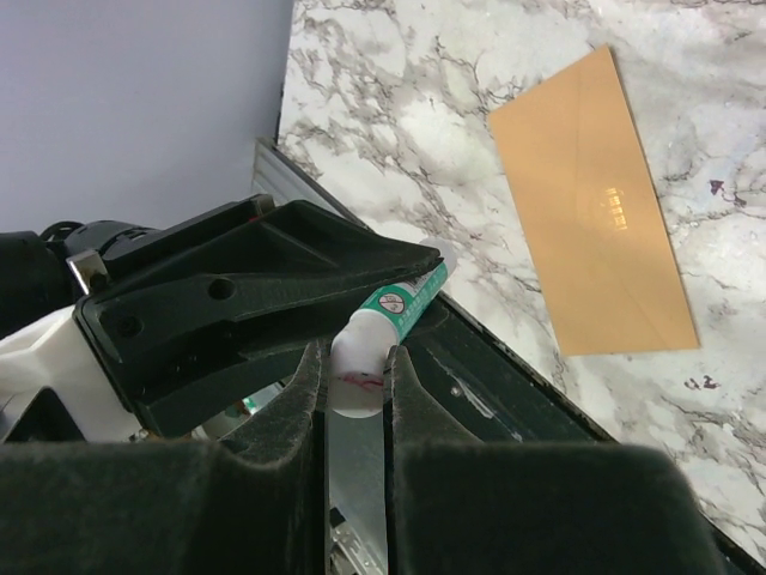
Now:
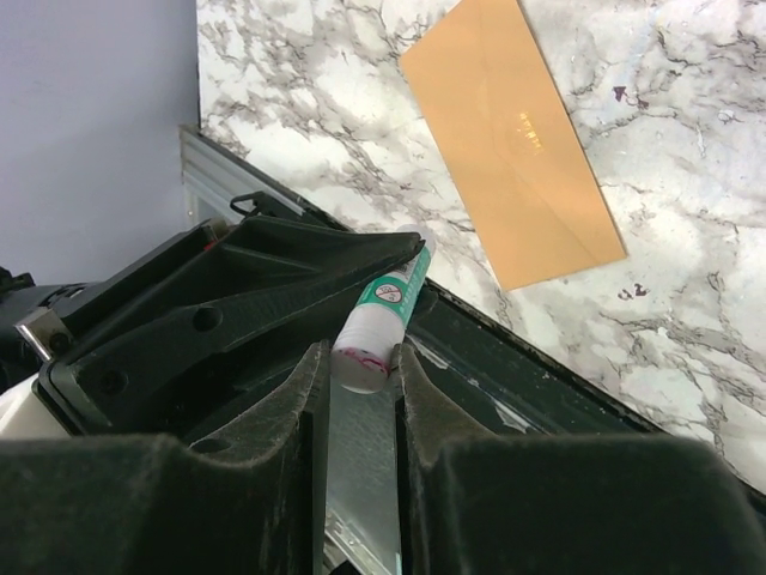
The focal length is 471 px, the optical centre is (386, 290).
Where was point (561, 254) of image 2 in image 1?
[629, 332]
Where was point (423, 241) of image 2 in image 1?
moved
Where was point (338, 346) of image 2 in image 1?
moved
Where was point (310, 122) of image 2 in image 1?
[387, 158]
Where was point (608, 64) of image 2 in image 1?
[708, 156]
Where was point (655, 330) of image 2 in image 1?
[720, 425]
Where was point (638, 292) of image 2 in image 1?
[707, 385]
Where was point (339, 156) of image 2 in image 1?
[412, 195]
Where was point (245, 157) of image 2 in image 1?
[317, 179]
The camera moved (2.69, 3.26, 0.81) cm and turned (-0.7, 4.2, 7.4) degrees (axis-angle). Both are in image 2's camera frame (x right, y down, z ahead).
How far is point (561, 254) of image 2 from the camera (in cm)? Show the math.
Match in image 1: (629, 332)
Lens distortion: small
With the camera's turn undone = (629, 332) rotated by (0.7, -4.2, -7.4) degrees = (590, 297)
Parallax in y = 297 - 254 = 43 px
Pixels from centre = 297 - 290 = 7 px
Depth = (focal length * move down - pixels from centre * move ahead) / parallax = (471 * 3.26 - 7 * 0.81) / 43 = (1535.46 - 5.67) / 43 = 1529.79 / 43 = 35.6 cm
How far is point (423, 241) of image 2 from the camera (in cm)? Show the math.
Match in image 1: it moved, so can't triangulate
Depth ≈ 18.0 cm
